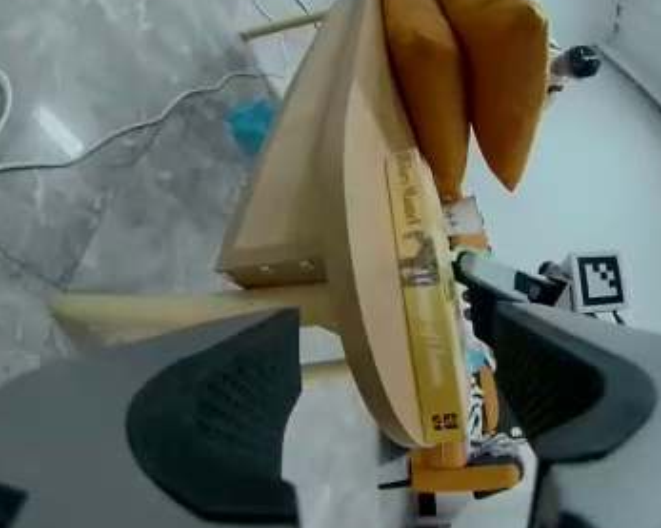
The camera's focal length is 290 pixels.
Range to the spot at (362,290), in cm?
Looks like 14.7 cm.
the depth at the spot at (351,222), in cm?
Somewhere near 14.6 cm.
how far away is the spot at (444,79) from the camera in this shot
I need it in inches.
13.7 in from the camera.
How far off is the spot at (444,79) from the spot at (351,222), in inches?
Around 14.1 in, point to point.
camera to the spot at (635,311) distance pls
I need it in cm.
Around 118.2 cm.
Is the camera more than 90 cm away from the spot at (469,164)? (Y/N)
Y.
